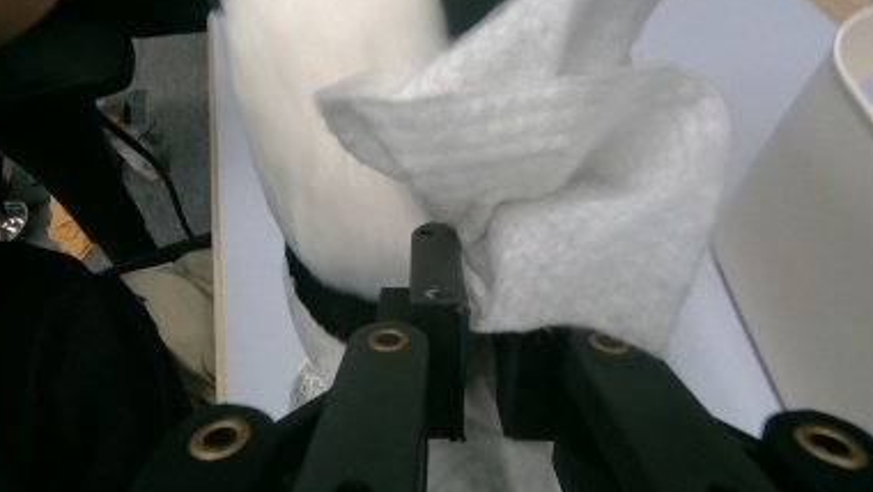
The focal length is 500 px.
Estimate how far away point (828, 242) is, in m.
0.205
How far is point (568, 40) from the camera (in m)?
0.081
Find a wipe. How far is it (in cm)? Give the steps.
Position in the image: (554, 145)
Endpoints: (483, 22), (665, 342)
Apparent size = sqrt((665 - 483)^2 + (342 - 22)^2) = 368 px
True size ≈ 5.7 cm
Depth = focal length * true size / apparent size = 500 * 5.7 / 368 = 7.7 cm
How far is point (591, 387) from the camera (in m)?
0.063
